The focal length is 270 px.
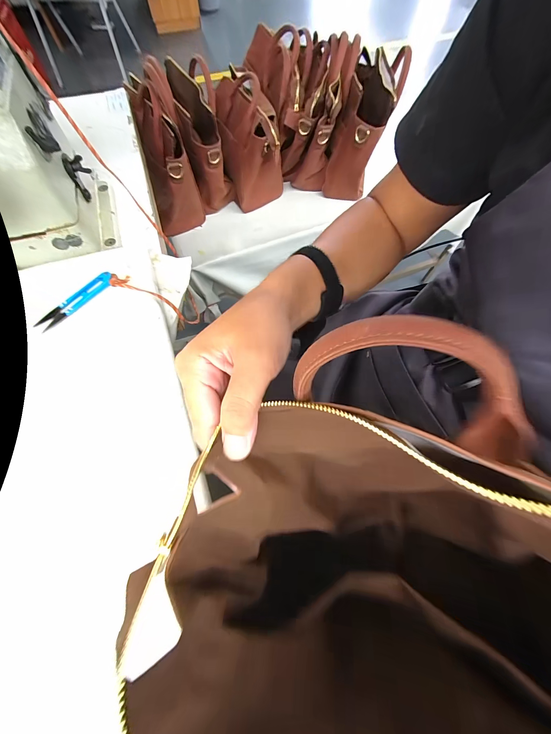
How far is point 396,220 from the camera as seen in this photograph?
29.9 centimetres

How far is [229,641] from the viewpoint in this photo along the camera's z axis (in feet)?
0.442

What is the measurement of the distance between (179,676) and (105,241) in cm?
45.7

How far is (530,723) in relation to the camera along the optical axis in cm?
11.4

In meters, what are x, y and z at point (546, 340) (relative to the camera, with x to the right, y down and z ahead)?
(0.184, -0.018, 0.181)

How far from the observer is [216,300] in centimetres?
78.6

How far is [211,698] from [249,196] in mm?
771

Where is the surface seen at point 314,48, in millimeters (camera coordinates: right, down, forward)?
(88, -720, 604)

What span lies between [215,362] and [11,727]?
59.33 inches

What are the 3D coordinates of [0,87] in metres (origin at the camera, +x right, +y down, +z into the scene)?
(-0.263, -0.268, 0.256)

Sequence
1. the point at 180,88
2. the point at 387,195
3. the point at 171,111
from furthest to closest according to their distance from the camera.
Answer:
1. the point at 180,88
2. the point at 171,111
3. the point at 387,195

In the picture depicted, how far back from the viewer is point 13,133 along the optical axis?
251 millimetres

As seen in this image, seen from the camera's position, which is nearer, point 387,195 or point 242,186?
point 387,195

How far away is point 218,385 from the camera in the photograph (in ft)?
0.581

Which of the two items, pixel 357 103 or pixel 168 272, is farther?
pixel 357 103

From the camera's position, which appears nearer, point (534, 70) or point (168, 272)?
point (534, 70)

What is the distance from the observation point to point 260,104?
1.914ft

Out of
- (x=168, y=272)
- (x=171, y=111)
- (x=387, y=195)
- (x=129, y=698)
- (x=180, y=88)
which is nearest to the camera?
(x=129, y=698)

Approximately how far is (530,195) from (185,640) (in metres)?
0.314

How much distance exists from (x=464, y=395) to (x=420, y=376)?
0.137 ft

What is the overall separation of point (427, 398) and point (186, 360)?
0.247 m

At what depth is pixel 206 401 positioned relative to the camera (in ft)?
0.554

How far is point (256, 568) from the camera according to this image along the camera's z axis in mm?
188
